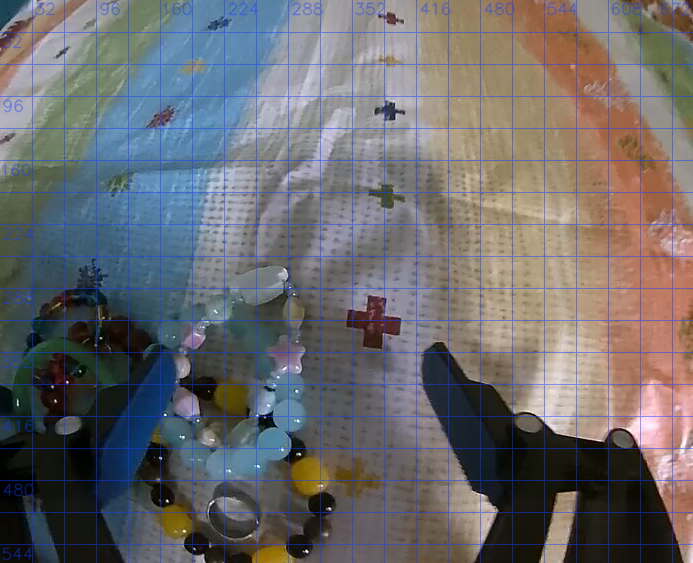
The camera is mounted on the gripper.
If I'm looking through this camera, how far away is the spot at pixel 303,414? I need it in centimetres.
12.3 cm.
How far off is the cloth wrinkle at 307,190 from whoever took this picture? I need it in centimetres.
16.2 cm.
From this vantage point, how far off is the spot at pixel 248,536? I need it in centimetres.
10.8 cm.
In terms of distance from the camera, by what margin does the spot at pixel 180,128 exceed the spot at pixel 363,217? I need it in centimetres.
3.2 cm.
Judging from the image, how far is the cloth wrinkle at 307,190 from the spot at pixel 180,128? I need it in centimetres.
9.7 cm.
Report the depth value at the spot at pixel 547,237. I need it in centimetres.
15.3 cm.
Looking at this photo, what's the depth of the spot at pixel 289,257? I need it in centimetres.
15.0 cm.
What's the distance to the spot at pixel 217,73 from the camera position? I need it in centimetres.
20.6 cm.
